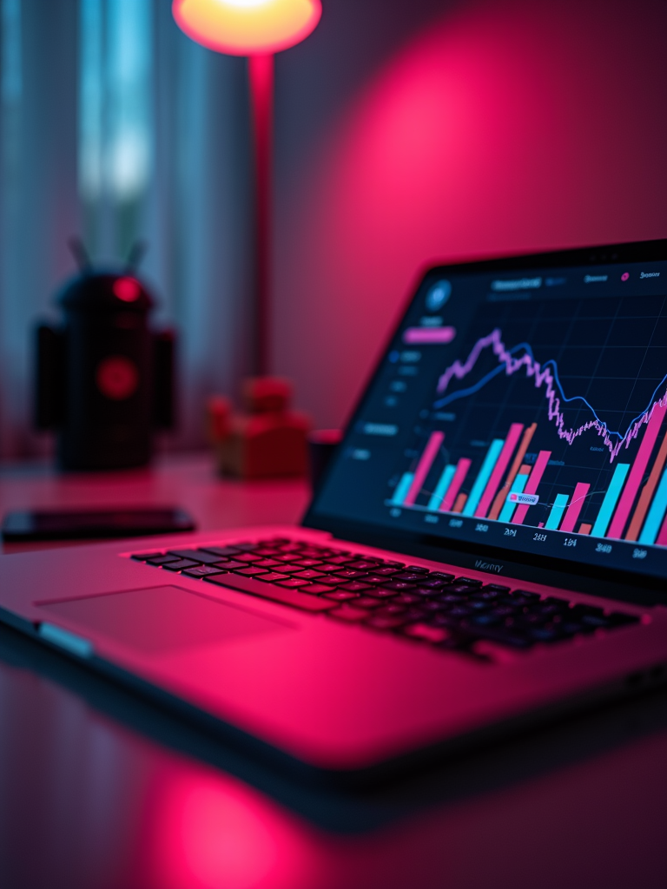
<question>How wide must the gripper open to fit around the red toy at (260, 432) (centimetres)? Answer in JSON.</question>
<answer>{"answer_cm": 8.7}</answer>
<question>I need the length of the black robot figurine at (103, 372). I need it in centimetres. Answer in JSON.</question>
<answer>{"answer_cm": 19.5}</answer>
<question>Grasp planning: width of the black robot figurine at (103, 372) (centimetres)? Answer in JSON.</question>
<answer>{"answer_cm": 11.9}</answer>
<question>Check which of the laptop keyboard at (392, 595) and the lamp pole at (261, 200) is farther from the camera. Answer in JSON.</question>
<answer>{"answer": "lamp pole"}</answer>
